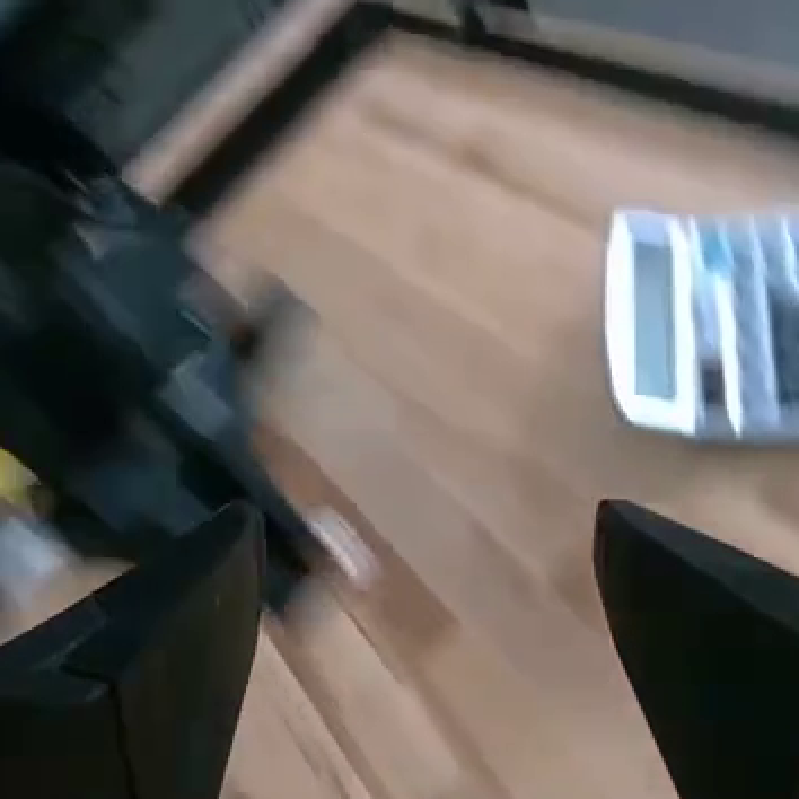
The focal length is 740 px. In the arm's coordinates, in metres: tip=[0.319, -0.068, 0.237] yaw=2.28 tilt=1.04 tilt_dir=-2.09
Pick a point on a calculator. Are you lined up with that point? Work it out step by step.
Calculator: pixel (786, 321)
Spot straight below the gripper: (714, 758)
Offset right in the image ~ 0.078 m
Offset up in the image ~ 0.177 m
Image right, in the arm's axes = (cos(yaw), sin(yaw)) = (cos(2.28), sin(2.28)) = (-0.651, 0.759)
Image up, in the arm's axes = (-sin(yaw), cos(yaw)) = (-0.759, -0.651)
Move = offset right * image right + offset up * image up = 0.078 * (-0.651, 0.759) + 0.177 * (-0.759, -0.651) = (-0.185, -0.056) m
Target = tip + move = (0.319, -0.068) + (-0.185, -0.056) = (0.134, -0.124) m
Length of the move = sqrt((-0.185)**2 + (-0.056)**2) = 0.193 m
Lined up (within 0.02 m)? 0.193 >= 0.02, so no
